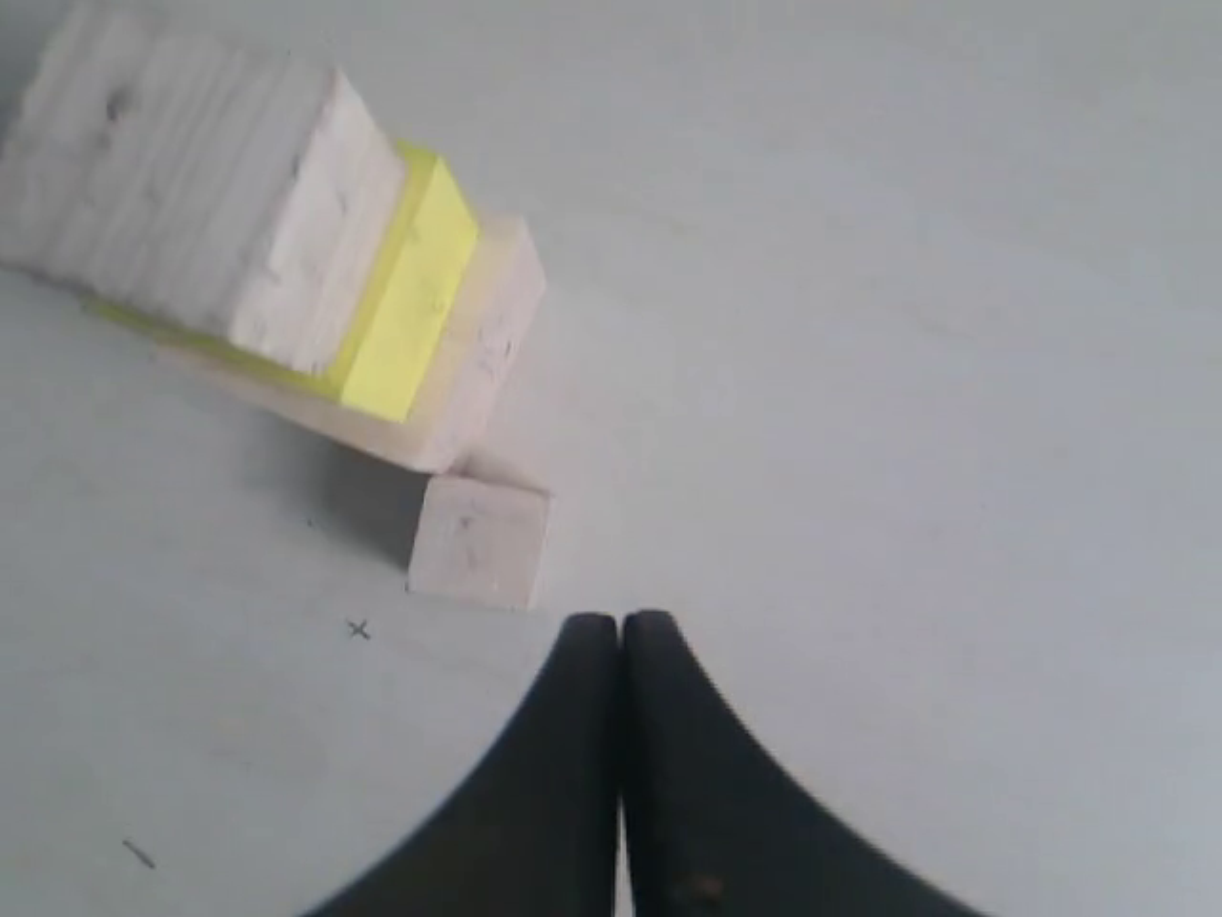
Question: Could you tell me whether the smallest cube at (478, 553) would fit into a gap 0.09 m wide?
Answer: Yes

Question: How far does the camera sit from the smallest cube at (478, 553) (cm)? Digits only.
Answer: 29.1

